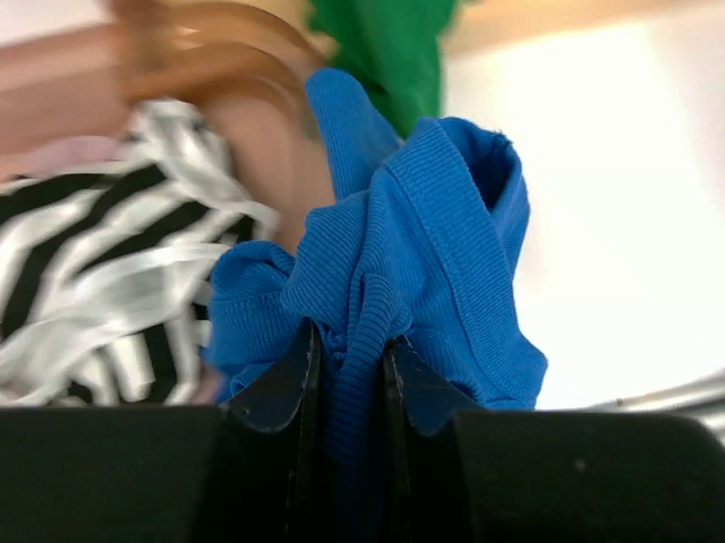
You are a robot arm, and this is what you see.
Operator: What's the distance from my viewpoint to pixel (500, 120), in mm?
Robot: I'd say 408 mm.
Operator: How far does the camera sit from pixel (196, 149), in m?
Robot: Roughly 0.35 m.
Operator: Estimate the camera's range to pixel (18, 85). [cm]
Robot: Close to 32 cm.
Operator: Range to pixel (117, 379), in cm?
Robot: It's roughly 28 cm from the lens.
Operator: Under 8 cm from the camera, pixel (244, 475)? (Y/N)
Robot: Y.
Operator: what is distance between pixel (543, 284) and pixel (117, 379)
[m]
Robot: approx 0.34 m
